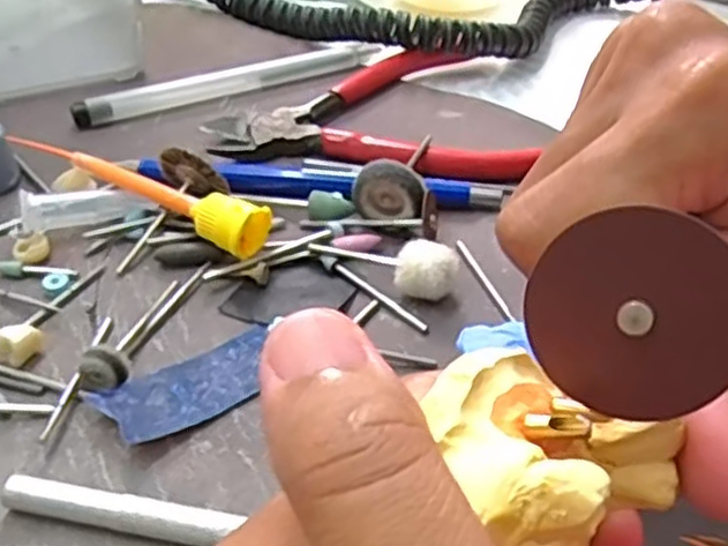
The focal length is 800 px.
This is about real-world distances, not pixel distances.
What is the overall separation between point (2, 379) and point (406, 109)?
17.9cm

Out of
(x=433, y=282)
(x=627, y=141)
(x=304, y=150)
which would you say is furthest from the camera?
(x=304, y=150)

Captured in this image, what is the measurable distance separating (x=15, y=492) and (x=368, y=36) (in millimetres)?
224

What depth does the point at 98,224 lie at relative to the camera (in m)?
0.254

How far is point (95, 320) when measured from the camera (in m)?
0.229

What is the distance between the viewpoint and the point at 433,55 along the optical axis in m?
0.328

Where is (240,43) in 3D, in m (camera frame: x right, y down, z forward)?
(-0.054, -0.100, 0.349)

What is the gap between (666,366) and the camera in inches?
4.57

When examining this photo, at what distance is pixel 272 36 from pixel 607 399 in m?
0.274

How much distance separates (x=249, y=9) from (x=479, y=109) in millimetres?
119

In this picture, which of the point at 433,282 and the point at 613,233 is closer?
the point at 613,233

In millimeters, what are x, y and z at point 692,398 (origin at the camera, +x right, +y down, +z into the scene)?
(48, 18, 115)

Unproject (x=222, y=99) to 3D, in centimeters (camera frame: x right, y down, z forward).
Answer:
(-5.6, -6.8, 31.6)

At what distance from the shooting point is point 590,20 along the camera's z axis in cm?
38.7

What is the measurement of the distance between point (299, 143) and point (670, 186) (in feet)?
0.535

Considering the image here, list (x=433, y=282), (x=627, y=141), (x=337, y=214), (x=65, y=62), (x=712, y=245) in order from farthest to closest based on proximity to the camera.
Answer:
1. (x=65, y=62)
2. (x=337, y=214)
3. (x=433, y=282)
4. (x=627, y=141)
5. (x=712, y=245)

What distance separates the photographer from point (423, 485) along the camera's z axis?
94 millimetres

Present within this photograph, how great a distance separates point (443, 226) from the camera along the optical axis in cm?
26.6

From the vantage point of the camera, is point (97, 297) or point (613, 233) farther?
point (97, 297)

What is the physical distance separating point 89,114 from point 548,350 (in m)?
0.227

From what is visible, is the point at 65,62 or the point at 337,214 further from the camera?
the point at 65,62

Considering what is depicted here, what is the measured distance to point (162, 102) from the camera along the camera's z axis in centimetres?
30.7

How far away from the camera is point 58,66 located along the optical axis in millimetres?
324
